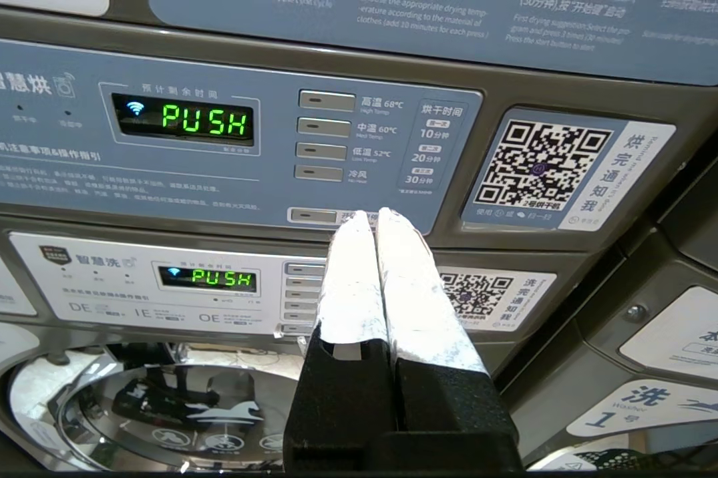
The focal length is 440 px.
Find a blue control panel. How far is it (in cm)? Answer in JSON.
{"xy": [41, 161], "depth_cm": 23.4}
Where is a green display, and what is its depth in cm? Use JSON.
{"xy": [206, 120], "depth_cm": 21.7}
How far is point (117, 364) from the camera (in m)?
0.44
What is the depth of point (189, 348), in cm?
42.6
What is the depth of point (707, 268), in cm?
31.9
